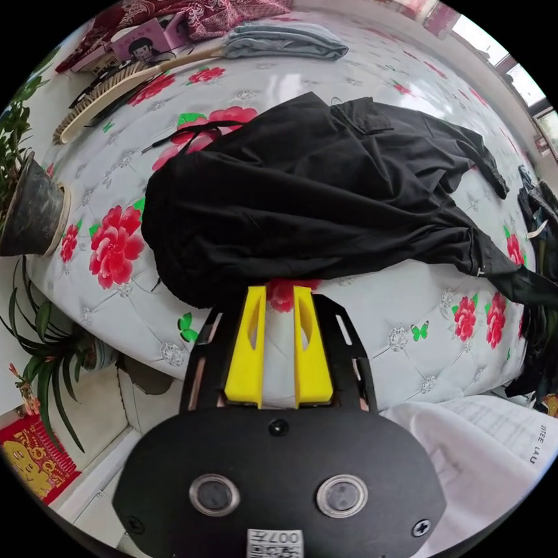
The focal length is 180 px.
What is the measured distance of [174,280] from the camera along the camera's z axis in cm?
16.1

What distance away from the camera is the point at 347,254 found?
171 mm

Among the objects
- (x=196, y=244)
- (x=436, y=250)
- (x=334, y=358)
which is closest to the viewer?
(x=334, y=358)

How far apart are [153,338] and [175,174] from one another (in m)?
0.188

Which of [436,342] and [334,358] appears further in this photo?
[436,342]

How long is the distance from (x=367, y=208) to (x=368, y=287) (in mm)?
93

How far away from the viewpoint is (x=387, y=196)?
16.2cm

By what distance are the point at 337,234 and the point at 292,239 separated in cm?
4.3

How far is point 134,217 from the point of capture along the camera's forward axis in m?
0.199

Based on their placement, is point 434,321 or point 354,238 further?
point 434,321

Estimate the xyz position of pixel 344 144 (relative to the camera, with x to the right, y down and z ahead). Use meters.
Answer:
(0.066, -0.137, 0.148)

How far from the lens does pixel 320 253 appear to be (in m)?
0.167

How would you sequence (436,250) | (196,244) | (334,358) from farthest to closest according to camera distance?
(436,250), (196,244), (334,358)

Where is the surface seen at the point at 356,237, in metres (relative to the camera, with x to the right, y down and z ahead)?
(0.076, -0.041, 0.166)

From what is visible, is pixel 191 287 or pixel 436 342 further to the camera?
pixel 436 342

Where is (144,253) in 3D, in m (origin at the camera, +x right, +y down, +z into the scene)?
(-0.175, -0.034, 0.196)

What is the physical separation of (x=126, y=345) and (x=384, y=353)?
35.1 centimetres

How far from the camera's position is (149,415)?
38.66 inches

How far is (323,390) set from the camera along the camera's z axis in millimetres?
59

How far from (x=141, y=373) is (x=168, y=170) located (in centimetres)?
88.1

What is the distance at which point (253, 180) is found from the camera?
0.435ft

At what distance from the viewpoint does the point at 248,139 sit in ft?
0.541

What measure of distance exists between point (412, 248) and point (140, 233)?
0.354 meters
